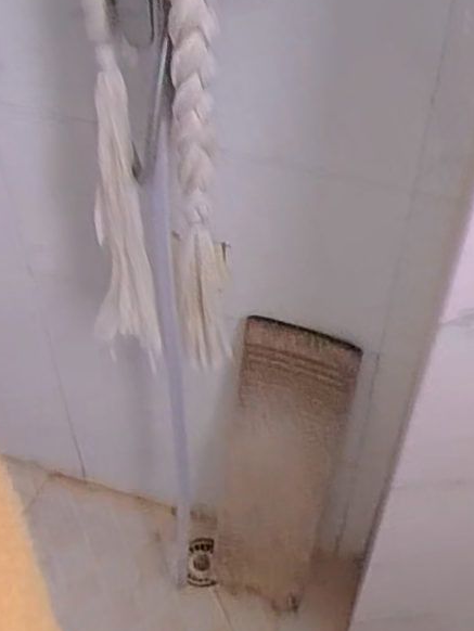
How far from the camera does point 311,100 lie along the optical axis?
0.798 m

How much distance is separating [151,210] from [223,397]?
47.3 cm

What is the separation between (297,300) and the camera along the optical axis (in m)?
1.017

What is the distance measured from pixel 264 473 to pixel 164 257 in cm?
53.6

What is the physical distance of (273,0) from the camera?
729mm

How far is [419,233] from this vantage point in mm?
873

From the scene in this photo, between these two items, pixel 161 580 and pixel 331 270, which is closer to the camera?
pixel 331 270

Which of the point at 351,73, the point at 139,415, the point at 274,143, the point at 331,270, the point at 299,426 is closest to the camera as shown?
the point at 351,73

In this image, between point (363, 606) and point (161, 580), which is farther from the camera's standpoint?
point (161, 580)

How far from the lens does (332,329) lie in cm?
102.9

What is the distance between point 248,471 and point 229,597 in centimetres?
32.6

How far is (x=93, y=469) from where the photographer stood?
1.535m

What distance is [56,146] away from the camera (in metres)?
1.038

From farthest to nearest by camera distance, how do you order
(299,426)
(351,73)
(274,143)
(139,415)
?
(139,415) → (299,426) → (274,143) → (351,73)

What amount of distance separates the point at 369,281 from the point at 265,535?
58.2 cm

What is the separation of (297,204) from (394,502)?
1.315ft

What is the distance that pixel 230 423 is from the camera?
123.3cm

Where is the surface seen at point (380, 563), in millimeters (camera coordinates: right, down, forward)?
(203, 349, 964)

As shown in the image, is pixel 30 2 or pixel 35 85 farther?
pixel 35 85

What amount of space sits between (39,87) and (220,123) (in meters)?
0.286

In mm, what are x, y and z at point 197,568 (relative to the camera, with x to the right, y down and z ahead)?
(-76, 518, 1439)

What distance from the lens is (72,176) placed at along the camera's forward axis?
107.7cm

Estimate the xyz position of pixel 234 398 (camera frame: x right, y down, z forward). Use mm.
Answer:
(-1, 142, 1195)
